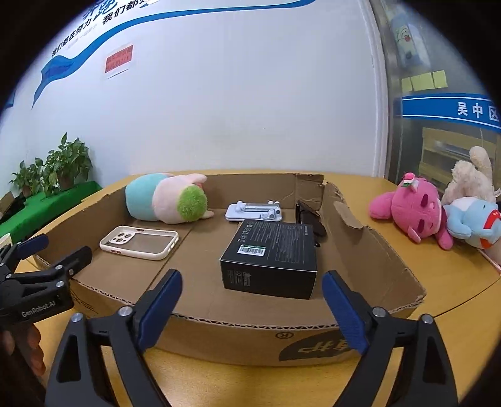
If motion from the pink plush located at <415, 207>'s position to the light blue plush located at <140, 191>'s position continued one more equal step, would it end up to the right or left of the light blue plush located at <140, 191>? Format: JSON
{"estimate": "left"}
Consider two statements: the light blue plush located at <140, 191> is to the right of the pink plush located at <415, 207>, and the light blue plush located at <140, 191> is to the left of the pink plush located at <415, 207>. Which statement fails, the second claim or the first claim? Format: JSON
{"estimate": "the first claim"}
